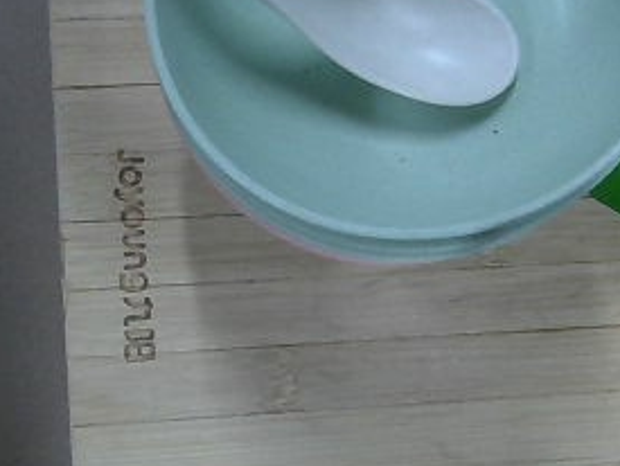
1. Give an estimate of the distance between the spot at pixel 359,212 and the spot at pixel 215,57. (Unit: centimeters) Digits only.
5.8
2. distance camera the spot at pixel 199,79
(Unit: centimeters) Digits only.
27.3
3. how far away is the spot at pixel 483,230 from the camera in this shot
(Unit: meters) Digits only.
0.248
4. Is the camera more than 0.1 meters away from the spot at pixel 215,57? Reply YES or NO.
YES
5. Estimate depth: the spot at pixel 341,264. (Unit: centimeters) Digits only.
35.4
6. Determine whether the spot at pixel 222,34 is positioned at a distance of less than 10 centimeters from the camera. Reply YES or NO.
NO
